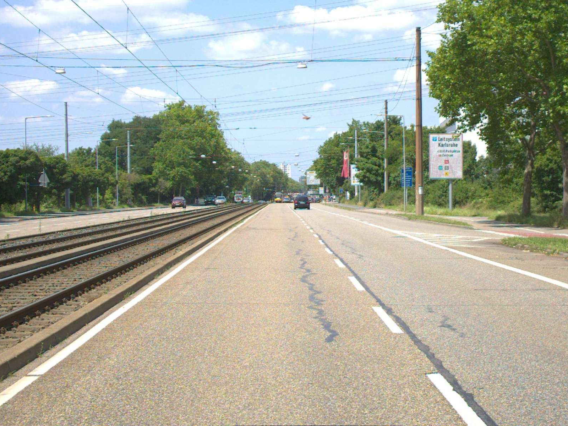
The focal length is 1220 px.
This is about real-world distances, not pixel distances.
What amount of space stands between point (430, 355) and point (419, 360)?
32 cm

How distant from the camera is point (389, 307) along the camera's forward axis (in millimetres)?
16341

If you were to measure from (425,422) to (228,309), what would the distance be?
7.93 metres

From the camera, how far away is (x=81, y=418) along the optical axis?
26.8 ft

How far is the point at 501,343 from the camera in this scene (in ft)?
41.2

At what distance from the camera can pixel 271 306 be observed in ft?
54.0

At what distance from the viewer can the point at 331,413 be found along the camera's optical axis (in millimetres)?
8492

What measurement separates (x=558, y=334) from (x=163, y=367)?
15.9ft

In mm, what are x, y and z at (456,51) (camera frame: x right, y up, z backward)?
(7562, 7030, -53196)

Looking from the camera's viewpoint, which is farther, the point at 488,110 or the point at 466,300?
the point at 488,110

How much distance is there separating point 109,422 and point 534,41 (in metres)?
41.9

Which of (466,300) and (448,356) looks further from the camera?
(466,300)

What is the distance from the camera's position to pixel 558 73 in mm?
51978

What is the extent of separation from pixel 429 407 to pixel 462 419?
454 mm

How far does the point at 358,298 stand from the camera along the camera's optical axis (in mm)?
17778

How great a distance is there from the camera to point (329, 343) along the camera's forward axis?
41.1ft

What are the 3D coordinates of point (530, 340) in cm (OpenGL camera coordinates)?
(261, -134, -1287)

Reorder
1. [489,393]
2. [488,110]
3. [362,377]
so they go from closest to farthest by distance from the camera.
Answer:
[489,393] → [362,377] → [488,110]

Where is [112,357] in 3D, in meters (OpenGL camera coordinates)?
(-1.57, -1.32, -11.22)

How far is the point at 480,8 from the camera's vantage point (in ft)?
168

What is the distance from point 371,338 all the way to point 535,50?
1622 inches

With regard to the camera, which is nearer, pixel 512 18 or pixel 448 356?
pixel 448 356

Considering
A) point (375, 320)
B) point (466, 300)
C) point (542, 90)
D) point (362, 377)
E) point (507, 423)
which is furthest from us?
point (542, 90)
